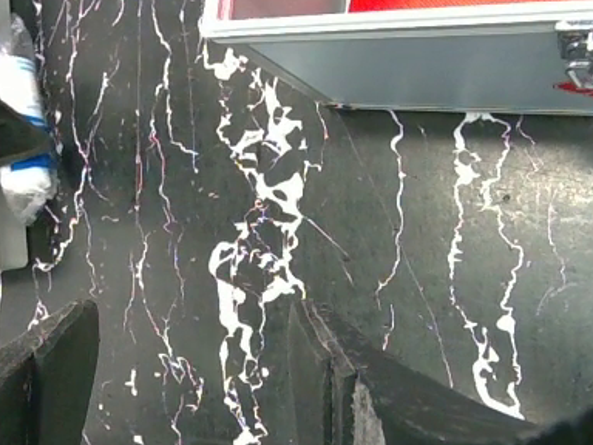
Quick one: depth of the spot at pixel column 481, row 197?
Looks like 11.2in.
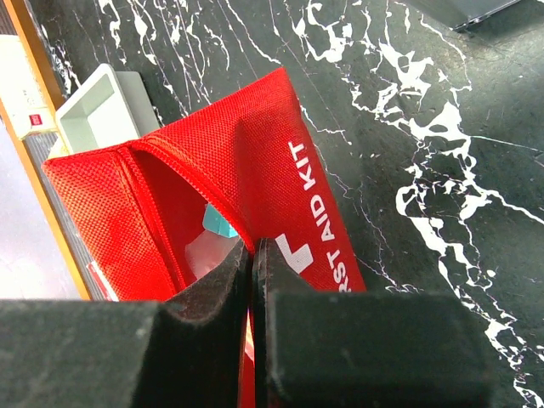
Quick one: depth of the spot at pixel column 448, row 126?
Looks like 7.5in.
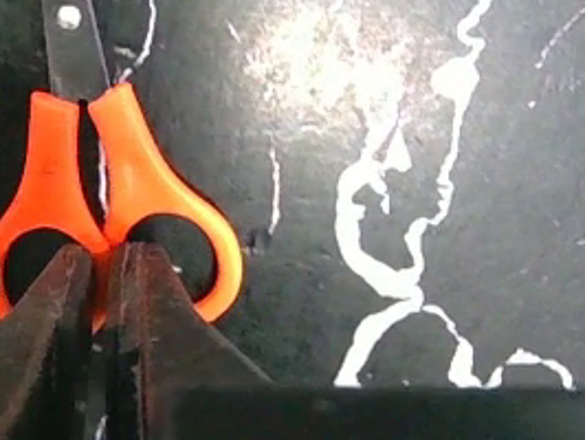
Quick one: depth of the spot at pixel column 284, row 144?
Looks like 5.7in.
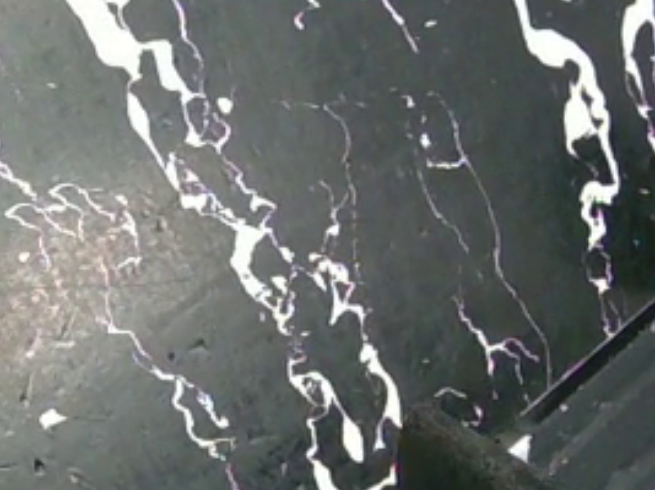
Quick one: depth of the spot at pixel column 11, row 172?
Looks like 9.2in.
